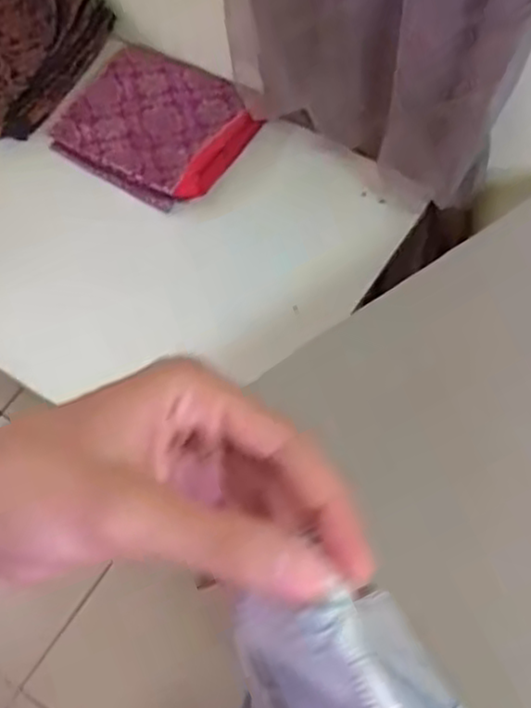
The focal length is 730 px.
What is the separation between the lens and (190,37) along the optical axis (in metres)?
1.222

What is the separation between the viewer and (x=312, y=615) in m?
0.214

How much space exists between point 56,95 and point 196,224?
0.865 feet

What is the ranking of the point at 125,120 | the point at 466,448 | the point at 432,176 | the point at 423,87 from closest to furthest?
the point at 466,448 < the point at 423,87 < the point at 432,176 < the point at 125,120

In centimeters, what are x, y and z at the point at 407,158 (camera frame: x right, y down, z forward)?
(16.9, -23.2, 88.1)

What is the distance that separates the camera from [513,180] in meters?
0.843

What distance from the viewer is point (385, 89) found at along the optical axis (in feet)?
2.664

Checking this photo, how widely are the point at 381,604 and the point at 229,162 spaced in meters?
0.598

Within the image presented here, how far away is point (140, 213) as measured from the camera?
923mm

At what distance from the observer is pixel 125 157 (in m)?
0.943

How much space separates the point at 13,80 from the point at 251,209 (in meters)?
0.352

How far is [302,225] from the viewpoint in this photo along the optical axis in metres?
0.915

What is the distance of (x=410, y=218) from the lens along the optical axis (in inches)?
36.20

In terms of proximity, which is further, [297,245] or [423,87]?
[297,245]

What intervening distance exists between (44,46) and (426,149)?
509 mm

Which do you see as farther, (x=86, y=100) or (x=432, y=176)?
(x=86, y=100)

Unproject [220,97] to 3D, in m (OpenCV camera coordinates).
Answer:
(-0.060, -0.336, 0.973)

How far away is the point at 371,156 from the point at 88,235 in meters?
0.382

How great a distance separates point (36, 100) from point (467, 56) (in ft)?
1.805

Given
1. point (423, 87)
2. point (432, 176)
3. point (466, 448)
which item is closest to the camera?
point (466, 448)

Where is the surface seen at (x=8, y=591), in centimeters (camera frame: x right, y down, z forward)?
(-47.3, 43.7, 131.2)

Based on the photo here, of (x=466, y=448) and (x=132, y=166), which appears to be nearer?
(x=466, y=448)

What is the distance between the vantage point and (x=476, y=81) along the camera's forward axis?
0.723 metres
